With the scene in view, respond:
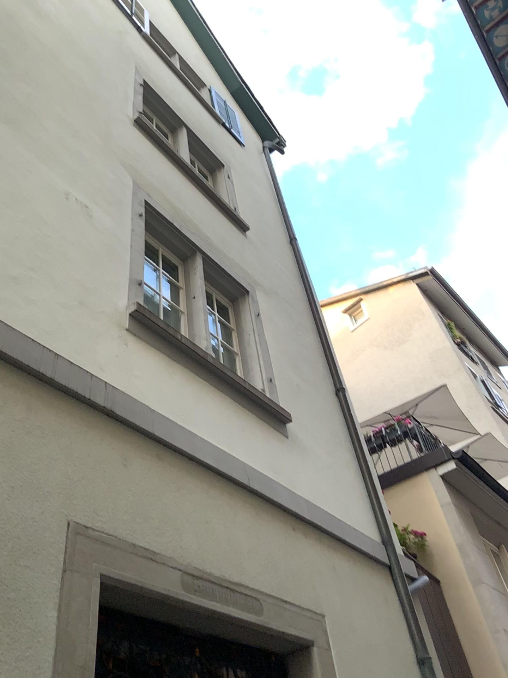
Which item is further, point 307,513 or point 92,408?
point 307,513

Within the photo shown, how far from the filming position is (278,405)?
4801 mm

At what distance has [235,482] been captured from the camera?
11.8 ft

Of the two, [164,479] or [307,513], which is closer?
[164,479]

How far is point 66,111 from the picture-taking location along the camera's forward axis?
14.7 feet

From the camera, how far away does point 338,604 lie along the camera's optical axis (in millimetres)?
3869

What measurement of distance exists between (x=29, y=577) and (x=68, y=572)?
0.19 metres

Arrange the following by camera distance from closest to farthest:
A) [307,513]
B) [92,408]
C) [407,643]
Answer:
[92,408]
[307,513]
[407,643]

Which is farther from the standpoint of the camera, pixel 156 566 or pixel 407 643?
pixel 407 643

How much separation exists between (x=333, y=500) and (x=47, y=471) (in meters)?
3.10

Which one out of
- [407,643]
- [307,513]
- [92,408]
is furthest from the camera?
[407,643]

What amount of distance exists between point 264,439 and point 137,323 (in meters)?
1.40

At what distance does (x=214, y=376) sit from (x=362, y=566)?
191cm

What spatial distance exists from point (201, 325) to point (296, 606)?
2369 millimetres

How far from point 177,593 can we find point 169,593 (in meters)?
0.05

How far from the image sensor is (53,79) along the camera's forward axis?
4.60m

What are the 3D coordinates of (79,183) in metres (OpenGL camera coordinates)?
(-1.26, 1.11, -4.08)

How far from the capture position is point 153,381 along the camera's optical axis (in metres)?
3.53

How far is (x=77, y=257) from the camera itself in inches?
141

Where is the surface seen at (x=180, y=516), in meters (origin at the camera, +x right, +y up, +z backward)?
(-0.40, -0.95, -3.01)

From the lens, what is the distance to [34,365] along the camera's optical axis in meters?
2.67

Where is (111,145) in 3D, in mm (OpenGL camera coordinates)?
(-1232, 1641, -4859)

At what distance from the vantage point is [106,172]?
4523mm
